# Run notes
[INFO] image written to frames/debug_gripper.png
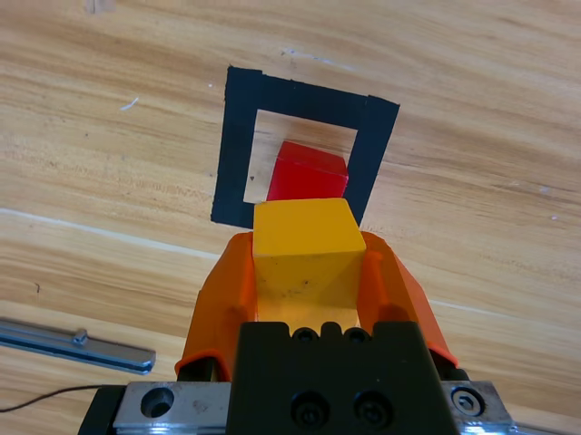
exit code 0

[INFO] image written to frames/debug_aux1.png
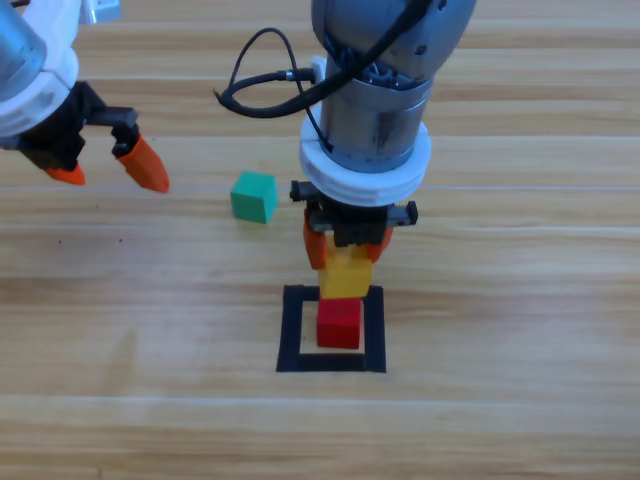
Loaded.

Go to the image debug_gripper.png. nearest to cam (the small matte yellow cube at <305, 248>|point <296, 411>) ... Point <296, 411>
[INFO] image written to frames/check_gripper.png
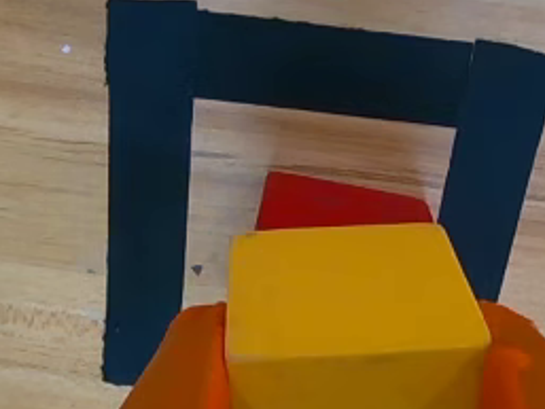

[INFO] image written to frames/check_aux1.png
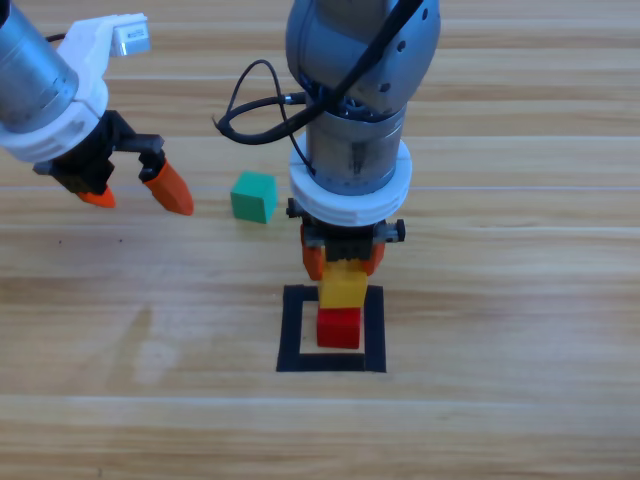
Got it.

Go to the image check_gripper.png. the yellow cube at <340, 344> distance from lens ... 12.5 centimetres
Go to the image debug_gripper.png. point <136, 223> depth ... 25.7 centimetres
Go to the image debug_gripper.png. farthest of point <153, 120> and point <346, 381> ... Point <153, 120>
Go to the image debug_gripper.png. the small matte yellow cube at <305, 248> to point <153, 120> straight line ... 15.1 centimetres
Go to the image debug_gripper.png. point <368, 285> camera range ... 12.1 centimetres
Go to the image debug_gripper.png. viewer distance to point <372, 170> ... 22.6 centimetres
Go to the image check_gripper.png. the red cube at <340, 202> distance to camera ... 19.9 centimetres
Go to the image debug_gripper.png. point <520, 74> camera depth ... 19.5 centimetres
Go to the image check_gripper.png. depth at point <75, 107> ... 20.1 centimetres
